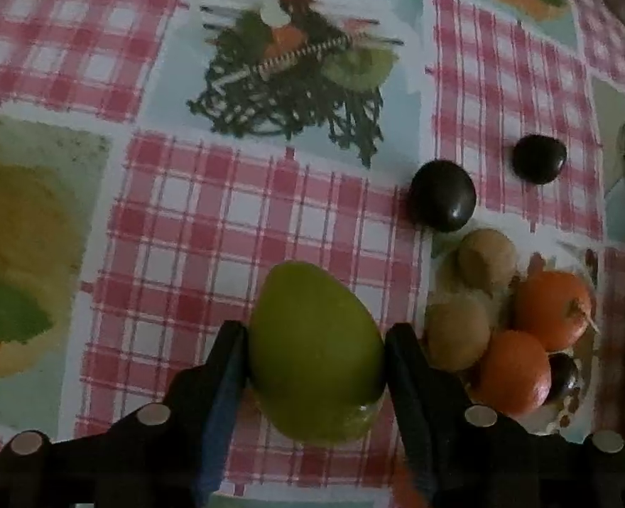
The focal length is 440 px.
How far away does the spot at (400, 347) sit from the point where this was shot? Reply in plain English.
From where the picture was taken, the spot at (400, 347) is about 4.3 inches away.
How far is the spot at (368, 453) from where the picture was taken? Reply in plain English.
Seen from the camera, the spot at (368, 453) lies at a depth of 6.2 inches.
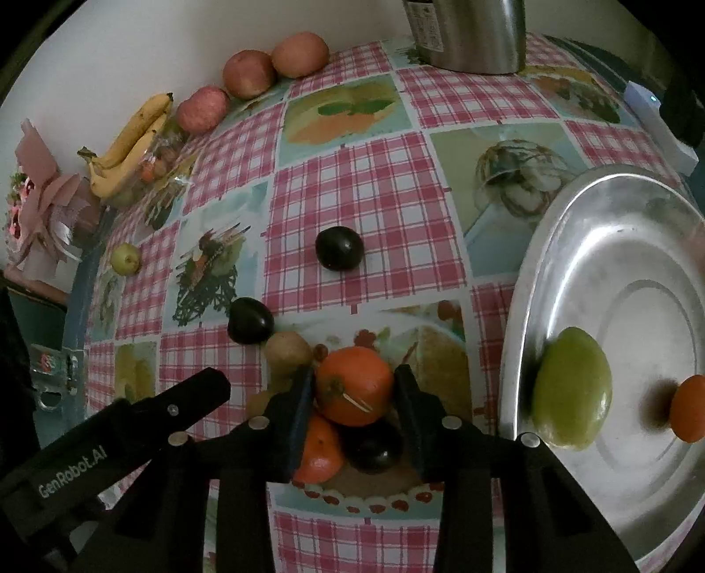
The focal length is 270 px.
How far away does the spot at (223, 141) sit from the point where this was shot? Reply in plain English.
From where the picture was taken, the spot at (223, 141) is about 10.0 inches away.
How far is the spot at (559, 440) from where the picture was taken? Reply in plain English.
Seen from the camera, the spot at (559, 440) lies at a depth of 2.8 inches.
